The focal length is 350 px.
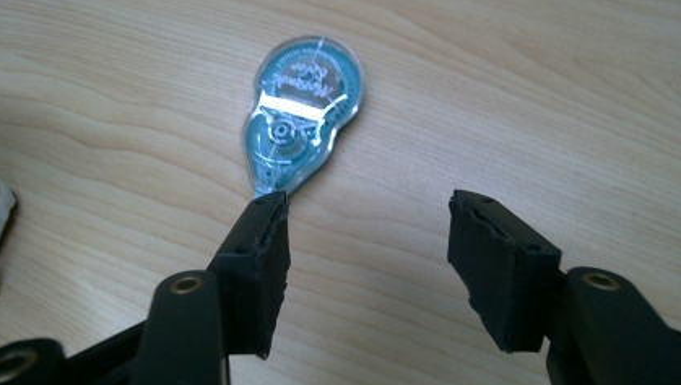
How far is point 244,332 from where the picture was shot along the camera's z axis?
7.1 centimetres

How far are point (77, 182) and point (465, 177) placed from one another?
18.2cm

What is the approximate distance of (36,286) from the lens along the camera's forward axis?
153 millimetres

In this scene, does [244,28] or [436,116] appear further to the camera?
[244,28]

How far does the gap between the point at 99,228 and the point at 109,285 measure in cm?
2.7

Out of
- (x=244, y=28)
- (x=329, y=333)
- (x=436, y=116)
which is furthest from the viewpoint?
(x=244, y=28)

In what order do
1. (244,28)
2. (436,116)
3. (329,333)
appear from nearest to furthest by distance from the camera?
1. (329,333)
2. (436,116)
3. (244,28)

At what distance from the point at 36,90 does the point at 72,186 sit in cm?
6.6

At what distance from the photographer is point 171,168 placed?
167 mm

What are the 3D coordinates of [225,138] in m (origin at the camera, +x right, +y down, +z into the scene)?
(-0.056, -0.026, 0.170)

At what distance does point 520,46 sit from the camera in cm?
17.6

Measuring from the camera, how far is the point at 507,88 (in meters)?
0.169

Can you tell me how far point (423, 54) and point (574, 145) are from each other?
82 millimetres

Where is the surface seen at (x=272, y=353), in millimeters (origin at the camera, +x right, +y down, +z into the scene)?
(-27, 63, 139)

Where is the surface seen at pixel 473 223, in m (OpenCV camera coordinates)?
(0.031, 0.007, 0.083)

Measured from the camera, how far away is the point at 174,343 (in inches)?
2.06

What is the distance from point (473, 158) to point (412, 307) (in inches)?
2.81

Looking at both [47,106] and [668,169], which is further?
[47,106]

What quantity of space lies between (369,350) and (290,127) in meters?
0.098

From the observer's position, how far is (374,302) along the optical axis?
0.467ft

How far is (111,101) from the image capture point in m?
0.182

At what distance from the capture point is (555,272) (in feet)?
0.218
